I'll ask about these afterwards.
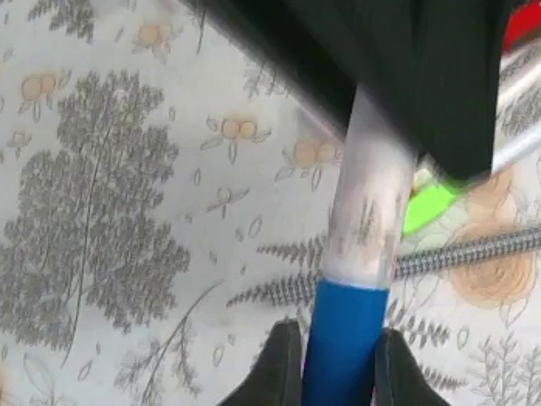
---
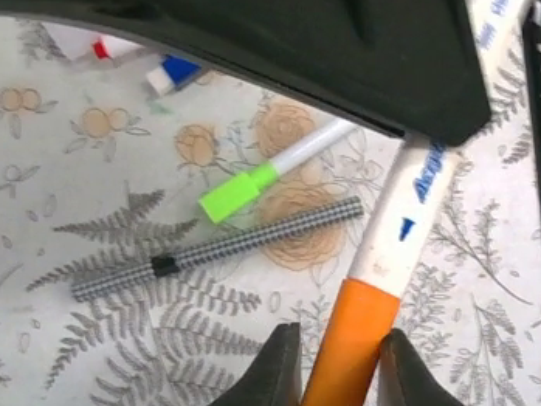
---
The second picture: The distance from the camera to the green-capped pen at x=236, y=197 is 29 cm.
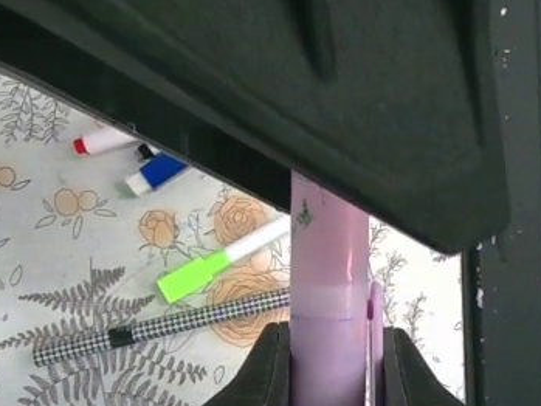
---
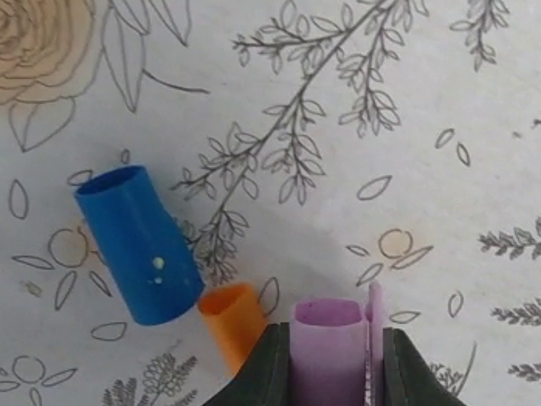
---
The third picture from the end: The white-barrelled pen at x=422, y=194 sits 14 cm from the camera.
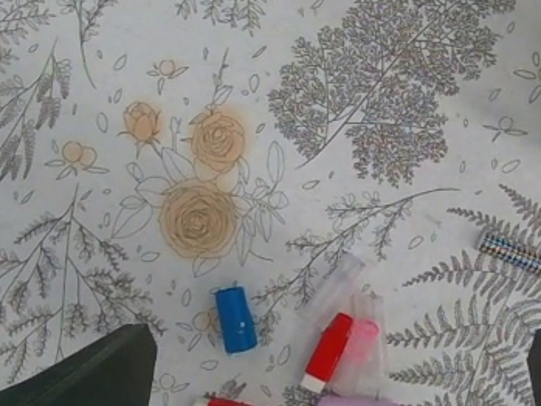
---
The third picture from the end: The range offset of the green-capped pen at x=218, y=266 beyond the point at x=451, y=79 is 24 cm.
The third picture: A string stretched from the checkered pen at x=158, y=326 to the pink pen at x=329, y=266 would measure 22 cm.
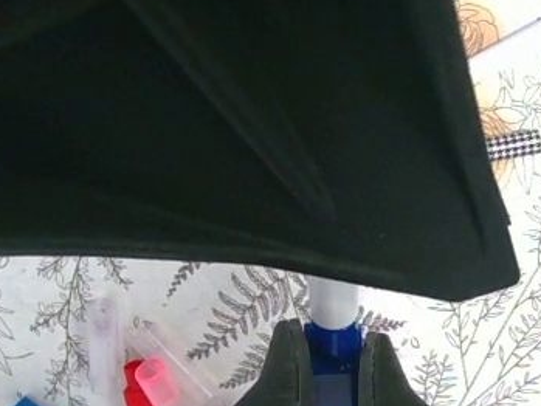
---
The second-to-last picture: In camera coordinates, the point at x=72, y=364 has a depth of 12 cm.
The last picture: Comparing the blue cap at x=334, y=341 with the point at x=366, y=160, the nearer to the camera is the point at x=366, y=160.
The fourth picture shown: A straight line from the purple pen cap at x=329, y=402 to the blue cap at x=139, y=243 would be 5 cm long.
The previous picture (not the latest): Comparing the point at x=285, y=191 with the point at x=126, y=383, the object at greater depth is the point at x=285, y=191.
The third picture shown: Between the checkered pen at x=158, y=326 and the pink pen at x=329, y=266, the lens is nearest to the pink pen.
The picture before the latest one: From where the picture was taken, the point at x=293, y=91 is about 33 cm away.
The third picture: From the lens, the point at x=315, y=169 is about 8 cm away.
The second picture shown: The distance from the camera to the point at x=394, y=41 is 12 cm.
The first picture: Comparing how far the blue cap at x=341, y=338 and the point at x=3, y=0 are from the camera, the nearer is the blue cap at x=341, y=338.
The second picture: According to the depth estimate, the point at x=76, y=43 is 31 cm from the camera.
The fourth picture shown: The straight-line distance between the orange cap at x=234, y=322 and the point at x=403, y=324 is 4 cm.
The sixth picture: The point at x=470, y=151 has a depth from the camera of 8 cm.
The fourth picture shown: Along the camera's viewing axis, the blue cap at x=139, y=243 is 14 cm out.
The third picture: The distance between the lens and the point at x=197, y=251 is 33 cm.
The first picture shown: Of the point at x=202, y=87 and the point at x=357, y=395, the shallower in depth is the point at x=357, y=395.
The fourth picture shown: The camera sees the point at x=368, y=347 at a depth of 12 cm.
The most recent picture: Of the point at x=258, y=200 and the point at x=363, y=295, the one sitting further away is the point at x=363, y=295.
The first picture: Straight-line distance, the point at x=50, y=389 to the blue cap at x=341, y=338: 21 cm.
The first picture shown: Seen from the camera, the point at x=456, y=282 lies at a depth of 29 cm.
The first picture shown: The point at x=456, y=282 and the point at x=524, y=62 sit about 11 cm from each other.
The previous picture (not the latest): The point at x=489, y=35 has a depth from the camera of 32 cm.
